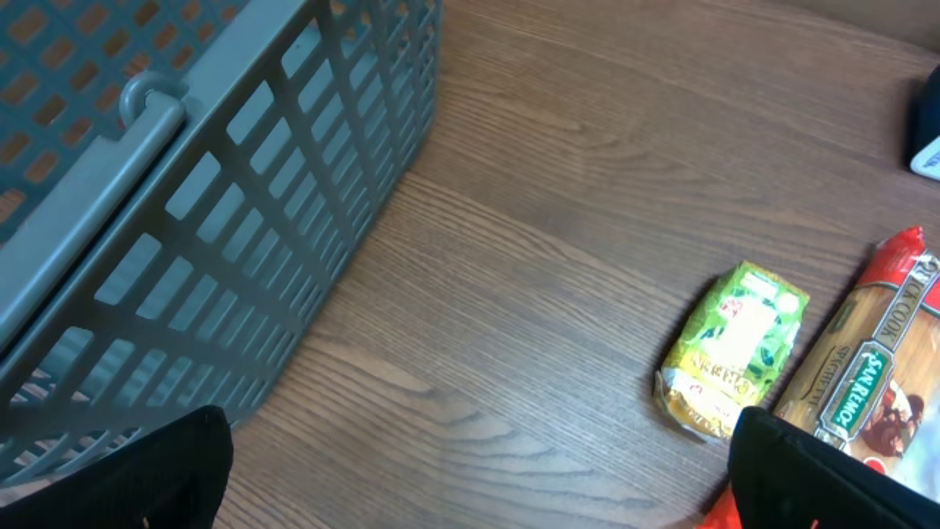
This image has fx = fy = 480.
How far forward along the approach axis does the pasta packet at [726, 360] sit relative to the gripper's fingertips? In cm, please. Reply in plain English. 21.2 cm or so.
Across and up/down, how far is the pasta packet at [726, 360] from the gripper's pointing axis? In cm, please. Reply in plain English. It's 18.8 cm to the right and 14.4 cm down in the gripper's frame.
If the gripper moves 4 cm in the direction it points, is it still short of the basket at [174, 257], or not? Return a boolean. true
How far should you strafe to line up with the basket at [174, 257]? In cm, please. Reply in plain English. 11.6 cm to the left, approximately.
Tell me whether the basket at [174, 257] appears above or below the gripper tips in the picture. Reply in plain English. In the picture, the basket at [174, 257] is above the gripper tips.
